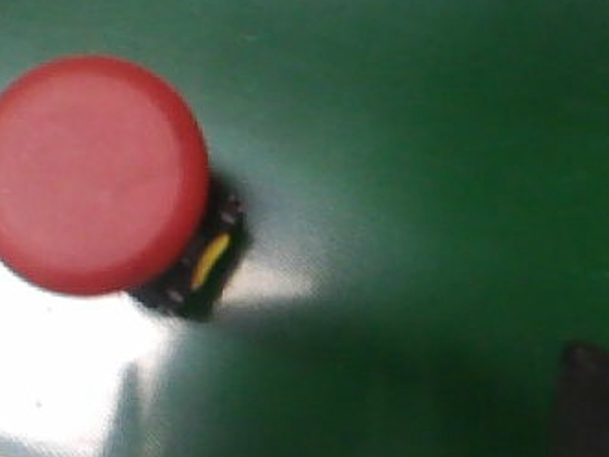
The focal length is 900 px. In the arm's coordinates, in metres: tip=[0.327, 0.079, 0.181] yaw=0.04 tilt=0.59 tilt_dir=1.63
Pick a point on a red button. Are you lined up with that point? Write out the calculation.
Red button: at (89, 168)
Spot straight below the gripper: (283, 407)
Gap right in the picture: about -0.028 m
Gap up in the picture: about 0.036 m
Picture right, in the arm's axes = (cos(yaw), sin(yaw)) = (cos(0.04), sin(0.04)) = (0.999, 0.040)
Picture up, in the arm's axes = (-sin(yaw), cos(yaw)) = (-0.040, 0.999)
Move = gap right * picture right + gap up * picture up = -0.028 * (0.999, 0.040) + 0.036 * (-0.040, 0.999) = (-0.029, 0.035) m
Goal = tip + move = (0.327, 0.079) + (-0.029, 0.035) = (0.298, 0.114) m
Length of the move = sqrt((-0.029)^2 + 0.035^2) = 0.045 m
Lined up (within 0.02 m)? 0.045 >= 0.02, so no
